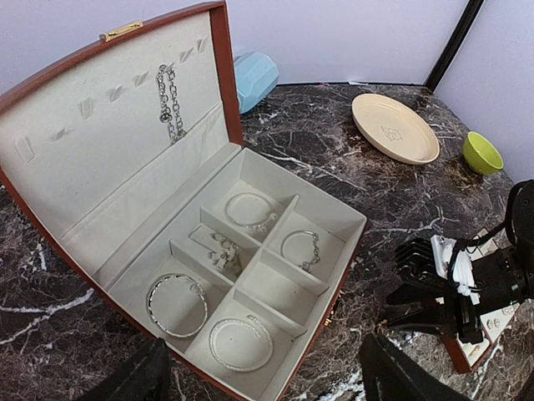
Q: To hold on to the box lid for as long as possible while panning, which way should the camera go, right or left?
A: left
Q: Turn this picture through a half turn: is the box lid then on the left or right of it?
A: right
